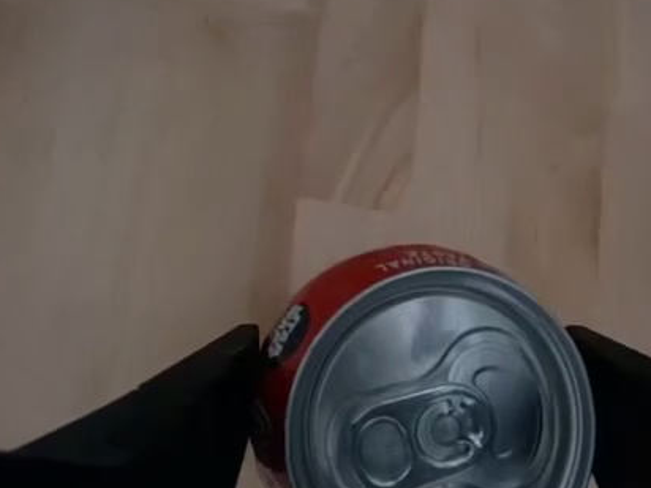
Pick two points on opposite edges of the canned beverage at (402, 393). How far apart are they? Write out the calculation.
Real size ≈ 5.8 cm
Endpoints: (260, 392), (590, 396)
Apparent size = √((590 − 260)² + (396 − 392)²) = 330 px
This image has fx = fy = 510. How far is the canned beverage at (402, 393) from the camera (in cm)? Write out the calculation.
Depth = focal length × real size / apparent size = 510 × 5.8 / 330 = 9.0 cm
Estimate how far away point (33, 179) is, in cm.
18.8
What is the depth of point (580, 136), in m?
0.236
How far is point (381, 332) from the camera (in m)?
0.087
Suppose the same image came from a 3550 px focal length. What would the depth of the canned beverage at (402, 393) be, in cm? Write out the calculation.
Depth = focal length × real size / apparent size = 3550 × 5.8 / 330 = 62.4 cm
